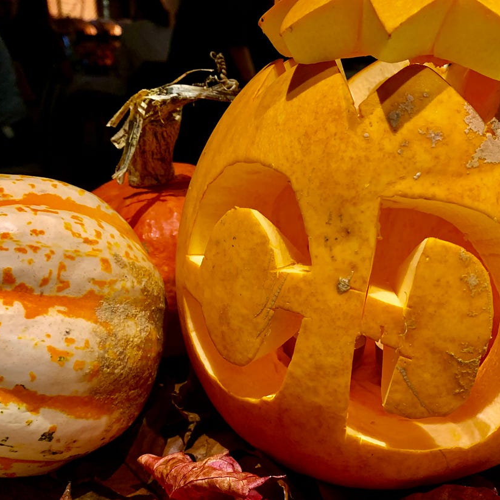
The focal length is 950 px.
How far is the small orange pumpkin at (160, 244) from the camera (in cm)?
62.1
